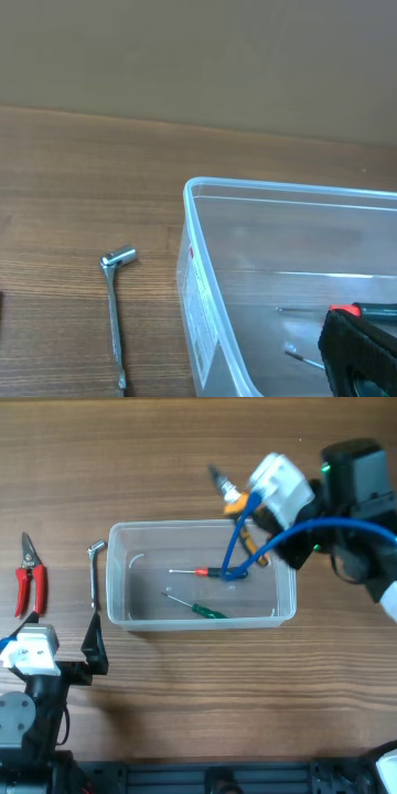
How far is the fingertip position from the metal socket wrench at pixel (115, 311) (inches)?
=> approx. 8.0 inches
